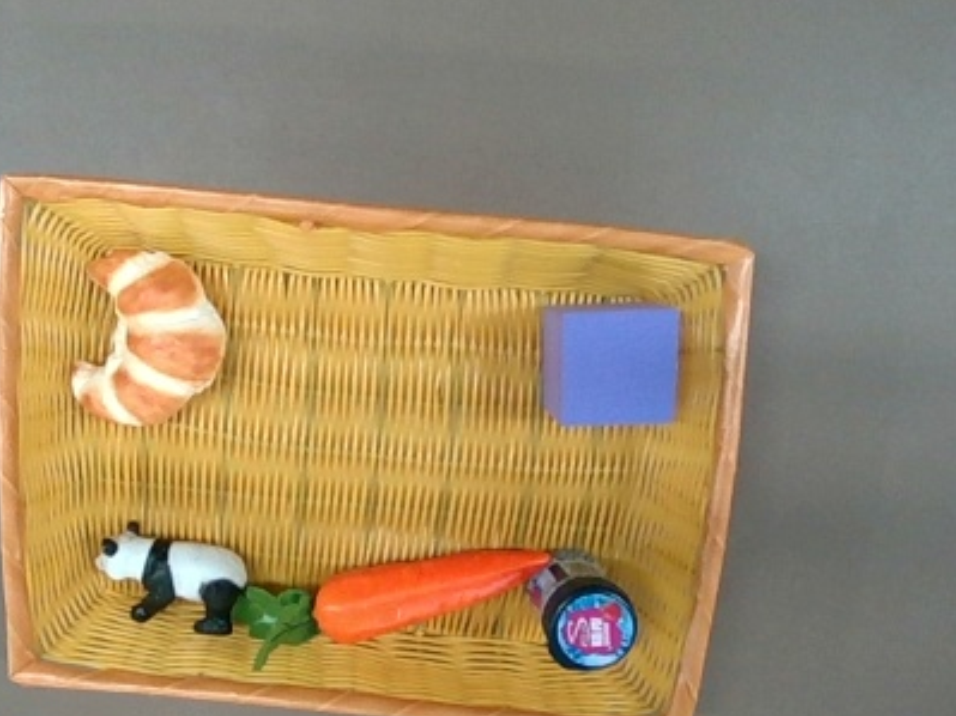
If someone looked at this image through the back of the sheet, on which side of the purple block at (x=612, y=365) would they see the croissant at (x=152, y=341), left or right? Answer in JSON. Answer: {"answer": "right"}
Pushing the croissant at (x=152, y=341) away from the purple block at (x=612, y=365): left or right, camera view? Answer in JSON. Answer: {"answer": "left"}
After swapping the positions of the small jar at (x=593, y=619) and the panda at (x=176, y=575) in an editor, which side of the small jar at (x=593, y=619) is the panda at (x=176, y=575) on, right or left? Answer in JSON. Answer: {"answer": "right"}
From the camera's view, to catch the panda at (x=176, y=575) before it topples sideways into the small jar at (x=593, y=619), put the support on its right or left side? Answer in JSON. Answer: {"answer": "right"}
